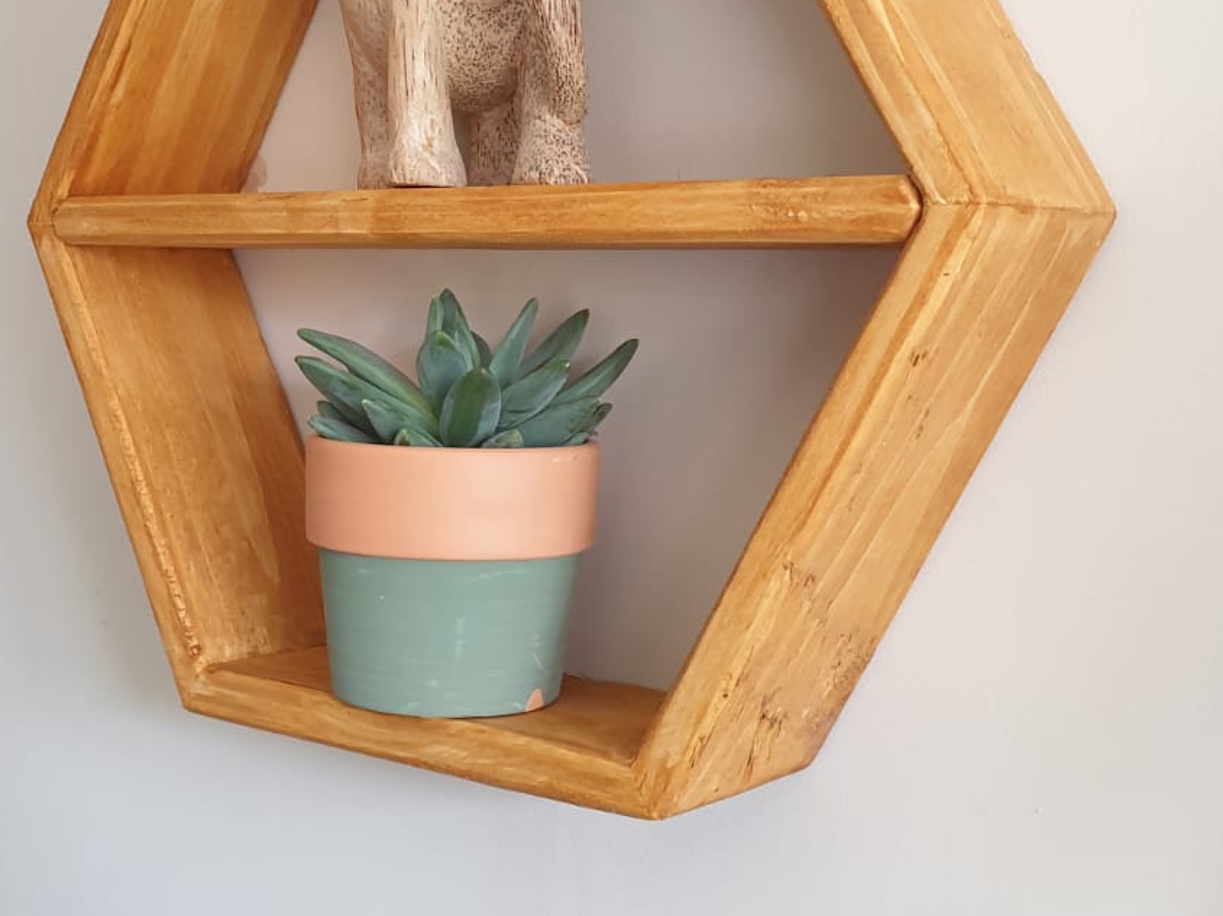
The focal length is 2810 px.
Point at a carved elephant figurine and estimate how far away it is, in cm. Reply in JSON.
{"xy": [466, 0], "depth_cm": 100.7}
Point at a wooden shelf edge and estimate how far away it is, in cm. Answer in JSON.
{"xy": [518, 214], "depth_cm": 93.6}
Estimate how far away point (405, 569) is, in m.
0.966
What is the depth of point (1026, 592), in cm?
95.2
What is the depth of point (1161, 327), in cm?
92.7
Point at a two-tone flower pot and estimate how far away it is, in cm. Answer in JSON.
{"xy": [449, 572], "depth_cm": 96.3}
